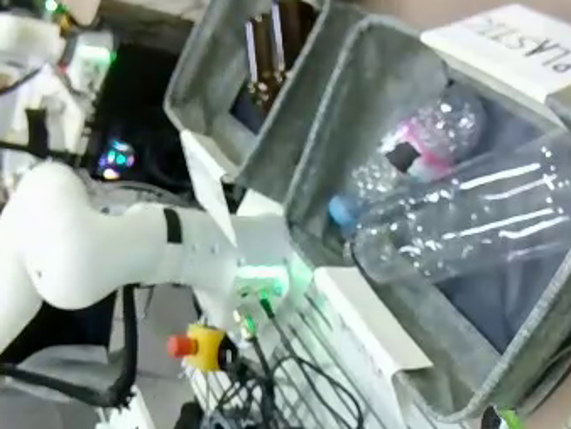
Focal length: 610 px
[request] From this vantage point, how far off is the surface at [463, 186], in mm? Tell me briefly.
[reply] 484 mm from the camera.
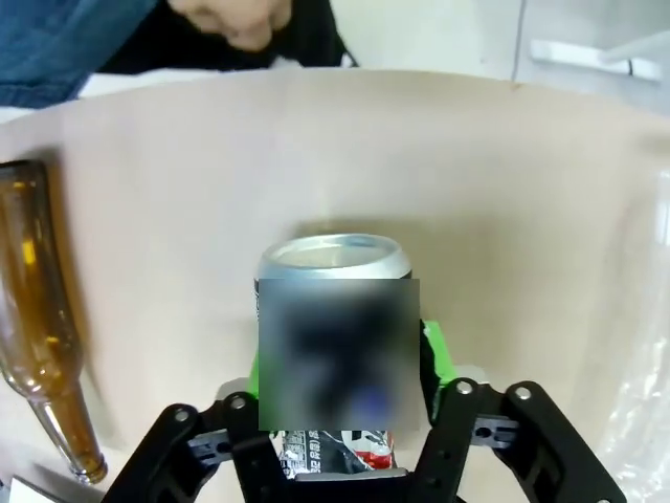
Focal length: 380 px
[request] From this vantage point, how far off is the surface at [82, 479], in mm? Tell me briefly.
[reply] 175 mm from the camera.
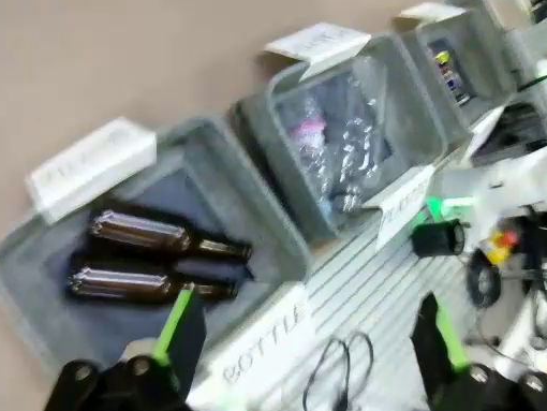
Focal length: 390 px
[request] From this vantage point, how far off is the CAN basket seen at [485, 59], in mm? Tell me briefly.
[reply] 763 mm from the camera.
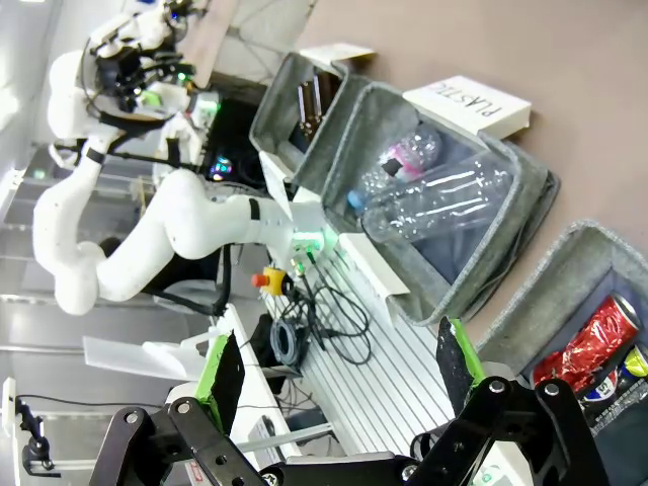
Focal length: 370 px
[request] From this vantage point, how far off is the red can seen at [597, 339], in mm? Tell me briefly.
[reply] 277 mm from the camera.
